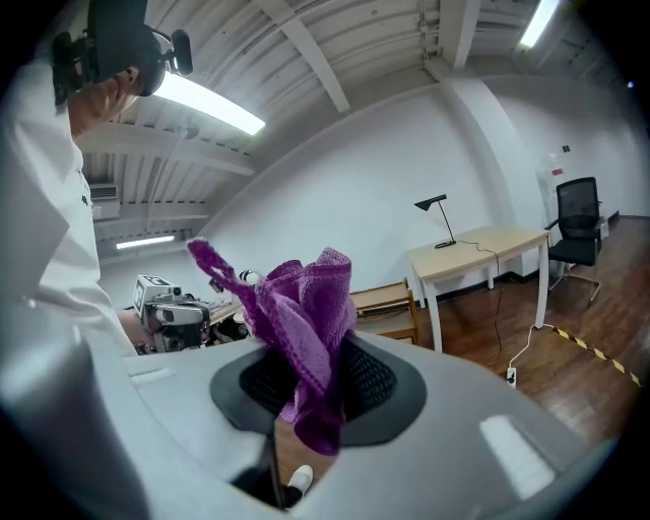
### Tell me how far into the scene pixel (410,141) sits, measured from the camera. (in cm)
136.6 centimetres

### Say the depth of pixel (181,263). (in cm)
336.5 centimetres

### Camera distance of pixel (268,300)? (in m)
0.070 metres

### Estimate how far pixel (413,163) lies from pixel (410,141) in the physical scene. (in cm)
26.9 centimetres

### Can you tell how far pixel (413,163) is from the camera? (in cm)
141.4 centimetres

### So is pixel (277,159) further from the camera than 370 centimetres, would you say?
No

